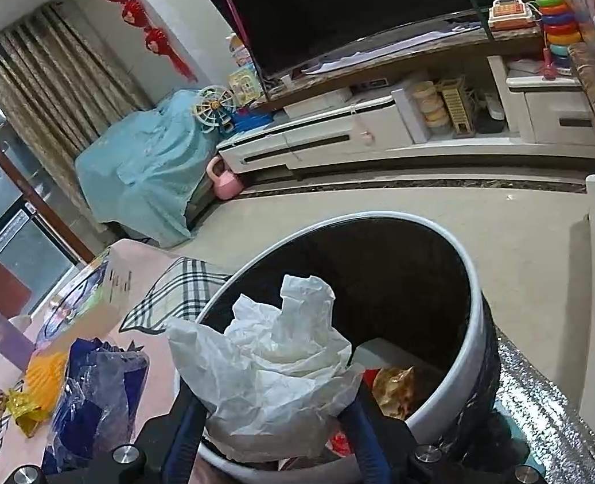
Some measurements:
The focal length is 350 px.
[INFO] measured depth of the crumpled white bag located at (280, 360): 4.1 in
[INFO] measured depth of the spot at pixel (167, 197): 72.4 in
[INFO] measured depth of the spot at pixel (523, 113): 32.9 in
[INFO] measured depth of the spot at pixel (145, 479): 2.3 in
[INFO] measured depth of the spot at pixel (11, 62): 69.2 in
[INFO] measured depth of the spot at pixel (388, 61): 41.6 in
